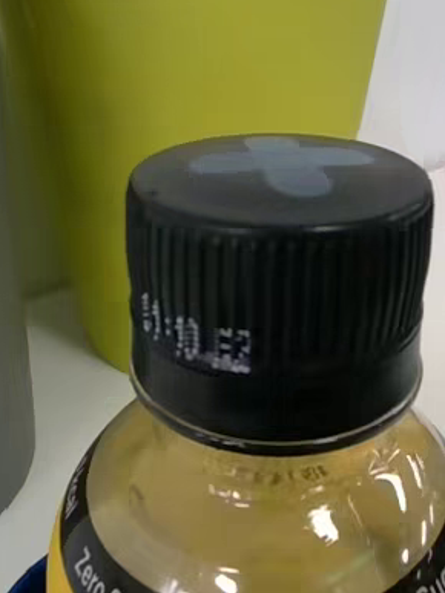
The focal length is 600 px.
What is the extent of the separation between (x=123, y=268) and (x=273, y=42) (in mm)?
135

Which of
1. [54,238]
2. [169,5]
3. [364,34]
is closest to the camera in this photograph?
[169,5]

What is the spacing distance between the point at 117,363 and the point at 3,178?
0.515ft

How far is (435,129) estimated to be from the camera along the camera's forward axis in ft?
2.153

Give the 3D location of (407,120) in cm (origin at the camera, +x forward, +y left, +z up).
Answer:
(62.6, -19.3, 18.4)

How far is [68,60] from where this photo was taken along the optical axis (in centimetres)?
26.2

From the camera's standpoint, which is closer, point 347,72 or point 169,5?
point 169,5

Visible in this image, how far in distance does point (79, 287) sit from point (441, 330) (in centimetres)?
23.9

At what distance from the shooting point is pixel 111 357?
0.369 metres

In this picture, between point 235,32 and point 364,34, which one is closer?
point 235,32

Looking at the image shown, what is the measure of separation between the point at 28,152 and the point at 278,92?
0.195 m

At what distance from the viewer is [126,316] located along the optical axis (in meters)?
0.339

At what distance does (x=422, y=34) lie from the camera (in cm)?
58.3

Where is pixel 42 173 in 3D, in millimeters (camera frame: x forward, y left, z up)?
(407, 116, 79)

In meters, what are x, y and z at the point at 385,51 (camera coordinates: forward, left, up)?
(0.567, -0.154, 0.231)

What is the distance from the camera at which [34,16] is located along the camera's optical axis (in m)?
0.259

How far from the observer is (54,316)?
16.63 inches

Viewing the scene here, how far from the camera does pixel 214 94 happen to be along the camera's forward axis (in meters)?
0.258

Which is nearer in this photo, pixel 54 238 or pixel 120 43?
pixel 120 43

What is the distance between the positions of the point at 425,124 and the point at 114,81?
47.6 cm

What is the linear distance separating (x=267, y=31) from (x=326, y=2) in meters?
0.029

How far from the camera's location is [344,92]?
29.1cm

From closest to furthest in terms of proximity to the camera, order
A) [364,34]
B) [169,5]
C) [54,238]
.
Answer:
[169,5], [364,34], [54,238]
